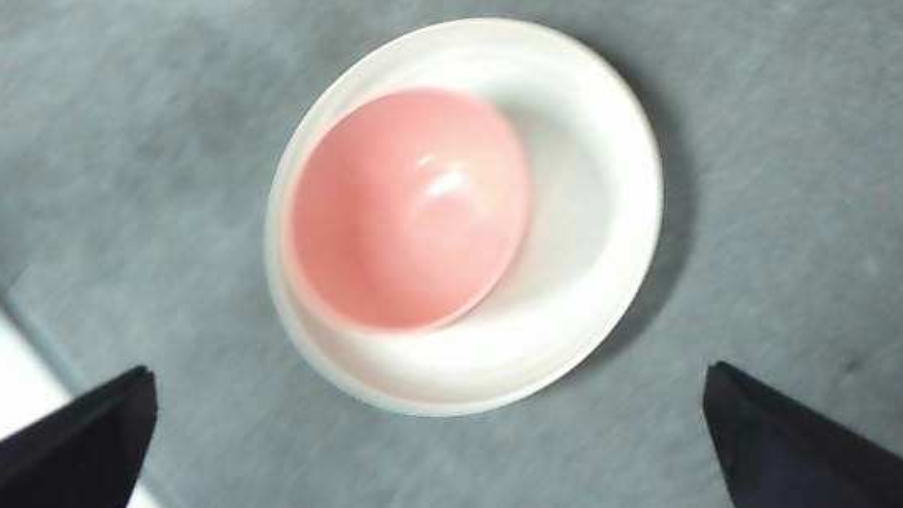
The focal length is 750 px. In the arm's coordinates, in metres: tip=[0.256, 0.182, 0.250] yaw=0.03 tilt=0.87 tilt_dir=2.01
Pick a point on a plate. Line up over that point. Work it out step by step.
Plate: pixel (600, 195)
Where the gripper would land: (658, 478)
Gap right in the image ≈ -0.010 m
Gap up in the image ≈ 0.124 m
Image right, in the arm's axes = (cos(yaw), sin(yaw)) = (cos(0.03), sin(0.03)) = (1.000, 0.030)
Image up, in the arm's axes = (-sin(yaw), cos(yaw)) = (-0.030, 1.000)
Move = gap right × image right + gap up × image up = -0.010 × (1.000, 0.030) + 0.124 × (-0.030, 1.000) = (-0.014, 0.124) m
Goal = tip + move = (0.256, 0.182) + (-0.014, 0.124) = (0.242, 0.306) m
Distance to move = √((-0.014)² + 0.124²) = 0.125 m
Lined up before moving (within 0.02 m)? 0.125 ≥ 0.02, so no
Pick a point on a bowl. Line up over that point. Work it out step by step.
Bowl: pixel (409, 208)
Where the gripper would land: (658, 478)
Gap right in the image ≈ -0.107 m
Gap up in the image ≈ 0.131 m
Image right, in the arm's axes = (cos(yaw), sin(yaw)) = (cos(0.03), sin(0.03)) = (1.000, 0.030)
Image up, in the arm's axes = (-sin(yaw), cos(yaw)) = (-0.030, 1.000)
Move = gap right × image right + gap up × image up = -0.107 × (1.000, 0.030) + 0.131 × (-0.030, 1.000) = (-0.111, 0.128) m
Goal = tip + move = (0.256, 0.182) + (-0.111, 0.128) = (0.145, 0.310) m
Distance to move = √((-0.111)² + 0.128²) = 0.169 m
Lined up before moving (within 0.02 m)? 0.169 ≥ 0.02, so no
